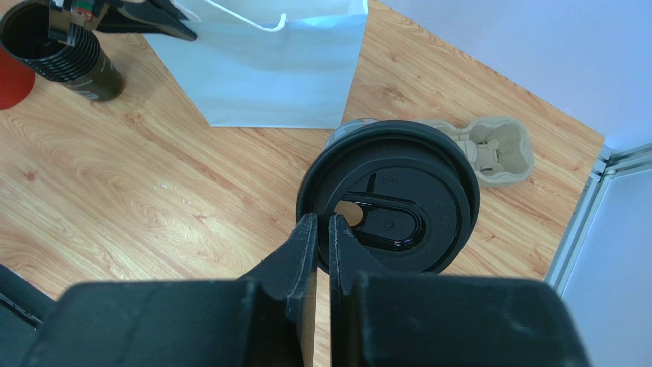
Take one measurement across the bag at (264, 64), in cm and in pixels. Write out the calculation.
Real span ~ 20.5 cm
Opposite edges: (165, 64), (356, 64)
Span in pixels = 356 - 165 = 191 px
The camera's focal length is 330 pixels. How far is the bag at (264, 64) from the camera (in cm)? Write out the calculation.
Depth = focal length * real span / span in pixels = 330 * 20.5 / 191 = 35.4 cm
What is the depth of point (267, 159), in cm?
52.7
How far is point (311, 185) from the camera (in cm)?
15.6
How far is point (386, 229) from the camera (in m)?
0.157
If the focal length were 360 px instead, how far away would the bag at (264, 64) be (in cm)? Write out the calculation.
Depth = focal length * real span / span in pixels = 360 * 20.5 / 191 = 38.6 cm
